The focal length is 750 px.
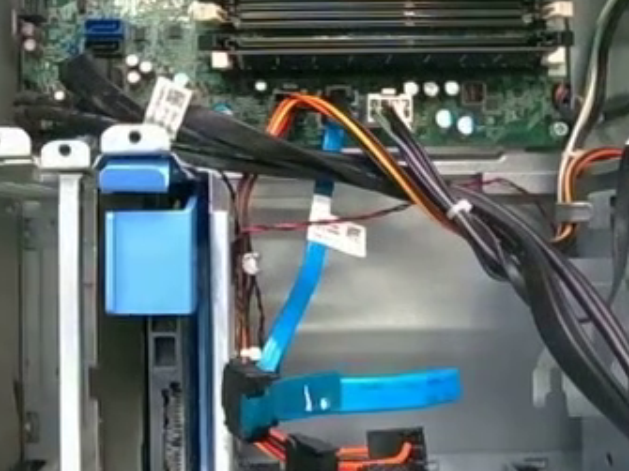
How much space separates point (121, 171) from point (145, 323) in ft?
0.13

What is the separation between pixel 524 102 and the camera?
1.105 feet

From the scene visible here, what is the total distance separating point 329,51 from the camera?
310 millimetres

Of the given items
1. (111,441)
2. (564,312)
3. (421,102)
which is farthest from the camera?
(421,102)

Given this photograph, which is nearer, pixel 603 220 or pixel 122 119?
pixel 122 119

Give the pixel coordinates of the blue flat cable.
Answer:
(295,301)

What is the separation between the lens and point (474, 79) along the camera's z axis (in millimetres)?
330

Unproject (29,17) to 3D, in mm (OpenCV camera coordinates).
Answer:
(-125, -95, 317)

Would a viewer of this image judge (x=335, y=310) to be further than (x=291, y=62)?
Yes

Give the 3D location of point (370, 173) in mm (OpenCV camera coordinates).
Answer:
(21, -23, 282)

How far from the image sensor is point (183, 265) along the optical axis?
188mm

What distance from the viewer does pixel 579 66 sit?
34.3cm

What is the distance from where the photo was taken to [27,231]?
337mm

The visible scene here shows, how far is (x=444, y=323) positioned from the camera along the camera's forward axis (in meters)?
0.35

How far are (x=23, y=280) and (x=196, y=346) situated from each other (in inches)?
6.74

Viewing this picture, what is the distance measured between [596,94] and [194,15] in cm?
18.2

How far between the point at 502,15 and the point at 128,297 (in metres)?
0.22

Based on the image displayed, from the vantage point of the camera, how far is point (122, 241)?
187 millimetres
